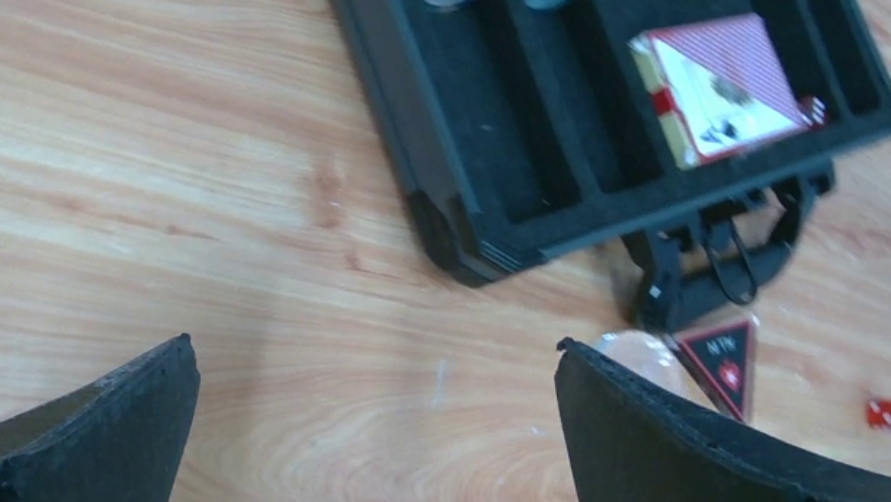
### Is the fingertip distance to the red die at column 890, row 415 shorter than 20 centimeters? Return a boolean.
False

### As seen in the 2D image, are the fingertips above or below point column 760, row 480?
Above

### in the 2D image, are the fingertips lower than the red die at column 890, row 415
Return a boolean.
False

